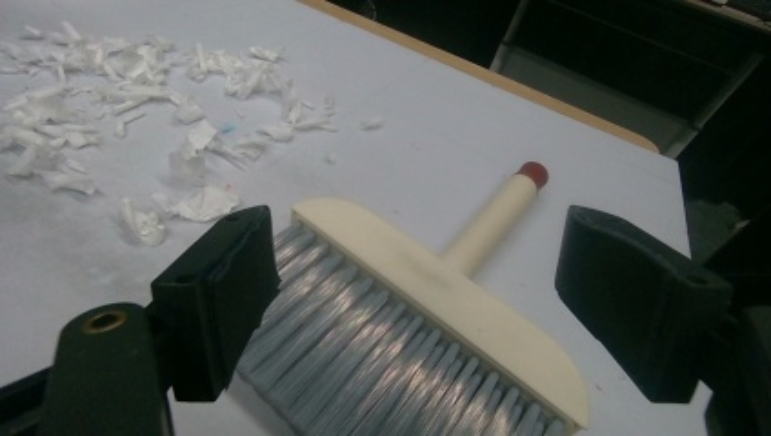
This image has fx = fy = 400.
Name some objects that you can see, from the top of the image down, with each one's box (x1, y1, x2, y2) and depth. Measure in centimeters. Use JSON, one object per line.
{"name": "white paper scrap", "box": [22, 25, 44, 40], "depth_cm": 30.0}
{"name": "white paper scrap", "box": [249, 45, 282, 62], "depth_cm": 36.4}
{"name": "white paper scrap", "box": [175, 100, 205, 125], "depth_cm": 27.7}
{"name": "white paper scrap", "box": [360, 116, 384, 131], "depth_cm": 32.2}
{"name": "white paper scrap", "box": [295, 116, 336, 133], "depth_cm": 30.5}
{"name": "white paper scrap", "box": [187, 120, 218, 156], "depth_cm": 25.9}
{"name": "white paper scrap", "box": [258, 124, 295, 142], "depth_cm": 28.5}
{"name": "white paper scrap", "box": [4, 125, 47, 147], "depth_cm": 22.3}
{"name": "white paper scrap", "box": [64, 131, 98, 149], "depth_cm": 23.1}
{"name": "white paper scrap", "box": [235, 136, 269, 160], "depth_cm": 26.5}
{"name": "white paper scrap", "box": [7, 147, 56, 176], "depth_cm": 21.4}
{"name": "white paper scrap", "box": [35, 171, 96, 196], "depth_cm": 20.7}
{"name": "white paper scrap", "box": [153, 185, 240, 222], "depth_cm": 22.1}
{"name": "white paper scrap", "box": [120, 198, 165, 247], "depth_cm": 19.9}

